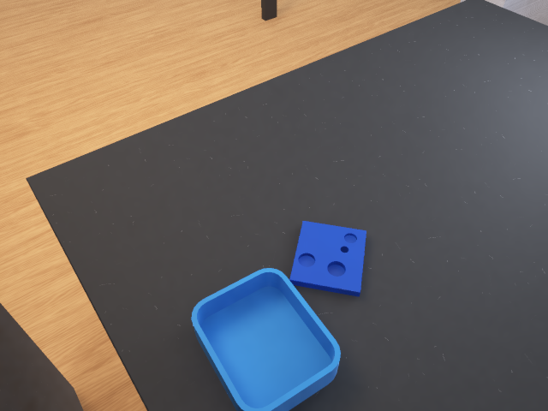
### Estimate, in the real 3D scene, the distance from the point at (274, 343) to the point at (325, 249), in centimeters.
17.6

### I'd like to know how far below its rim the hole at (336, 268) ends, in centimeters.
0.9

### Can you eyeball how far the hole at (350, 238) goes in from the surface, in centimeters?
0.5

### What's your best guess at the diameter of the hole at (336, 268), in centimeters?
2.8

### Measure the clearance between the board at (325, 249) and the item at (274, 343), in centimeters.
1.2

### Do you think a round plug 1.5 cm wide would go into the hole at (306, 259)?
yes

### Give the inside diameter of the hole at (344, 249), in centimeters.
1.3

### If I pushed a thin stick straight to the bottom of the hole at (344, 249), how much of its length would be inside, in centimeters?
1.1

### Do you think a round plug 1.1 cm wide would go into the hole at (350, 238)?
yes

